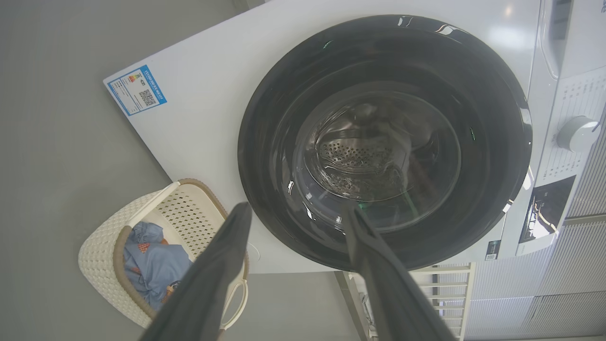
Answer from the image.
camera-to-pixel (132, 112) distance = 43 cm
camera range to pixel (273, 16) = 31 cm
pixel (465, 76) z distance from camera = 29 cm
depth at pixel (61, 44) = 37 cm
